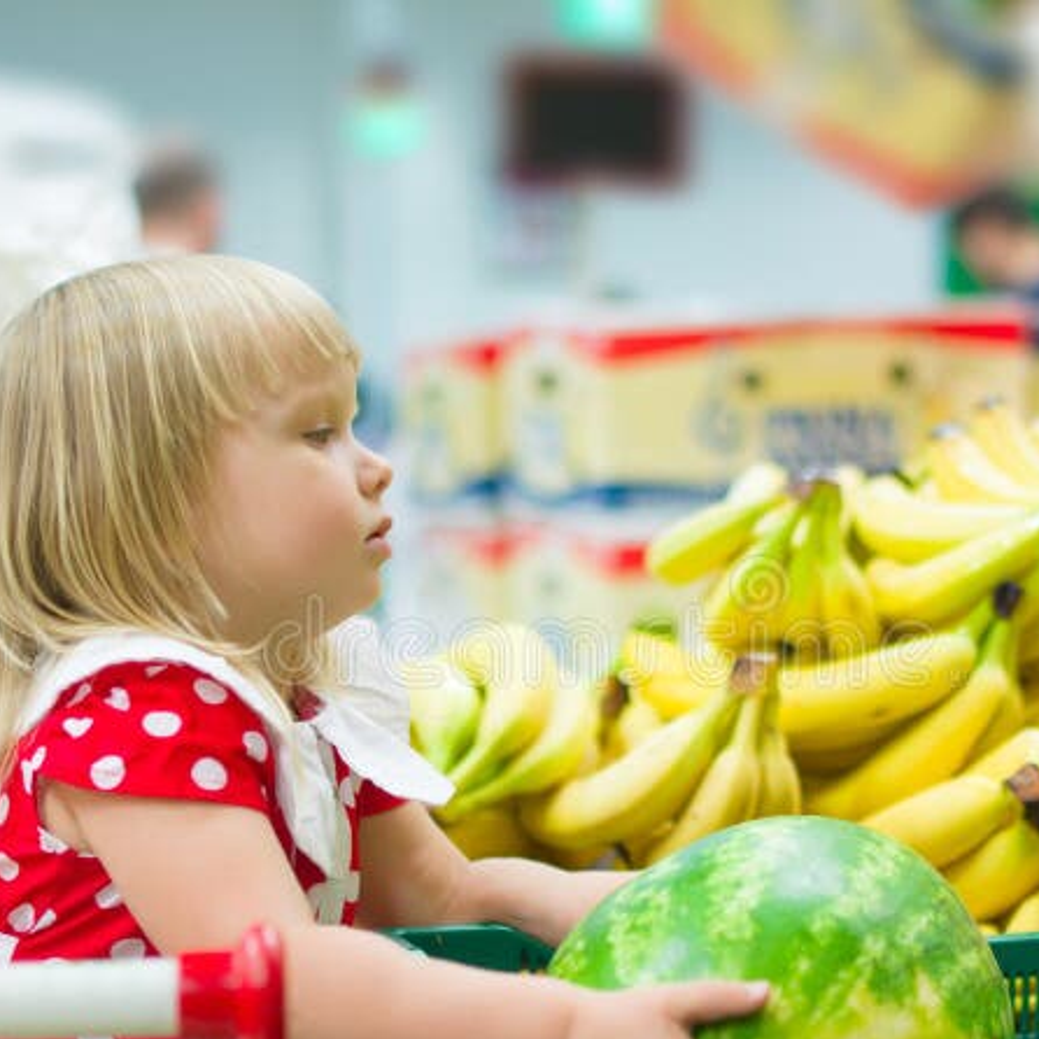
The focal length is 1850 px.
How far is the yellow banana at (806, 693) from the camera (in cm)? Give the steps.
Endpoints: (621, 660), (977, 660)
Actual size ≈ 30.7 cm
Size in the image = 977 − 621 = 356 px
Distance from the camera = focal length × actual size ÷ size in the image = 1850 × 30.7 ÷ 356 = 159.5 cm
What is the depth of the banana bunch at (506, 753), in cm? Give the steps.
Endpoints: (506, 624), (506, 854)
Actual size ≈ 19.8 cm
Size in the image = 854 − 624 = 230 px
Distance from the camera = focal length × actual size ÷ size in the image = 1850 × 19.8 ÷ 230 = 159.3 cm
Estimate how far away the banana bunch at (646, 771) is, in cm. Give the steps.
Endpoints: (531, 837), (778, 663)
Actual size ≈ 24.7 cm
Size in the image = √((778 − 531)² + (837 − 663)²) = 302 px
Distance from the camera = focal length × actual size ÷ size in the image = 1850 × 24.7 ÷ 302 = 151.3 cm
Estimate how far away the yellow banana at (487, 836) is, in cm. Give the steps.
Endpoints: (447, 834), (523, 830)
Actual size ≈ 6.5 cm
Size in the image = √((523 − 447)² + (834 − 830)²) = 76 px
Distance from the camera = focal length × actual size ÷ size in the image = 1850 × 6.5 ÷ 76 = 158.2 cm
